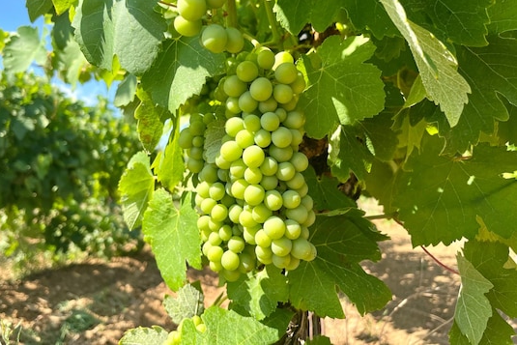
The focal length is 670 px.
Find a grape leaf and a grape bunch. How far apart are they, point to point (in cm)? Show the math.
Grape leaf: pixel (423, 50), depth ~ 43.4 cm
Grape bunch: pixel (253, 168), depth ~ 50.2 cm
Offset across the image ~ 13.4 cm
Depth offset = 50.2 - 43.4 = 6.8 cm
Distance = sqrt(offset across the image**2 + depth offset**2) = sqrt(13.4**2 + 6.8**2) = 15.0 cm
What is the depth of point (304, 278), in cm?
60.0
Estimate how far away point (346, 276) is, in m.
0.619
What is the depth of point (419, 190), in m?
0.625
